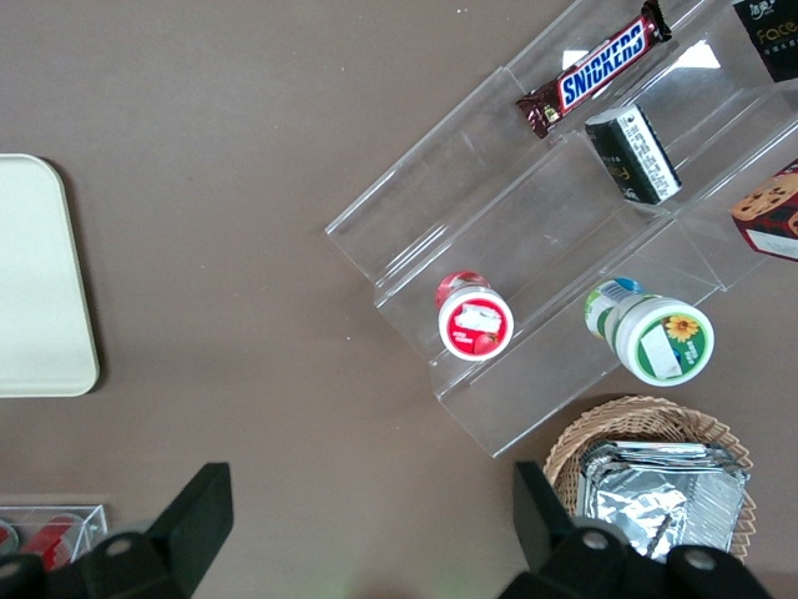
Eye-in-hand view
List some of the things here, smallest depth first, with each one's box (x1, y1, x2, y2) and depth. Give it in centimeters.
white green plastic jar: [585, 278, 714, 387], 29.2 cm
red cookie box: [731, 158, 798, 262], 31.8 cm
chocolate bar: [585, 105, 681, 205], 34.9 cm
chocolate bar: [516, 0, 671, 139], 43.6 cm
silver foil package: [577, 441, 749, 562], 49.8 cm
white plastic tray: [0, 155, 99, 397], 53.9 cm
round wicker basket: [544, 396, 756, 562], 55.1 cm
red can: [21, 514, 84, 572], 55.4 cm
clear plastic container: [0, 504, 108, 562], 58.1 cm

